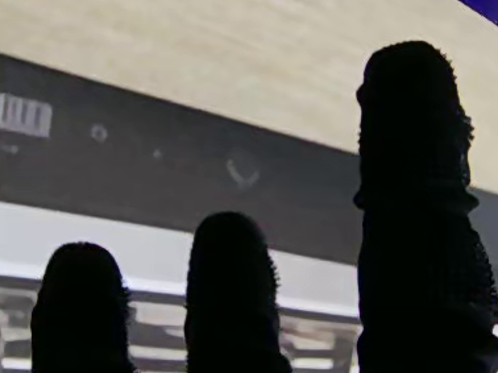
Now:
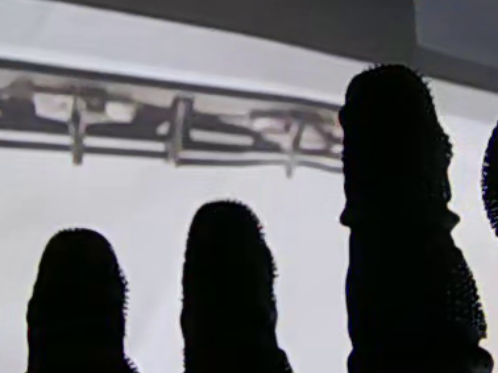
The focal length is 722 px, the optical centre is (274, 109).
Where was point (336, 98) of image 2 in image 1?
[297, 302]
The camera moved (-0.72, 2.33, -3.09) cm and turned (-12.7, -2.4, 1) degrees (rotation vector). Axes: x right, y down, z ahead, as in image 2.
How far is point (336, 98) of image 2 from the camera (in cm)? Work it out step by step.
Same point in image 1: (297, 302)
Lens distortion: small
Without the rotation = (297, 302) rotated by (12.7, 2.4, -1) degrees = (328, 137)
Disparity in y = 137 - 98 = 39 px
Pixels from centre = 137 - 109 = 28 px
Depth = (focal length * move down - pixels from centre * move ahead) / disparity = (722 * 2.33 - 28 * (-3.09)) / 39 = (1682.26 - (-86.52)) / 39 = 1768.78 / 39 = 45.4 cm
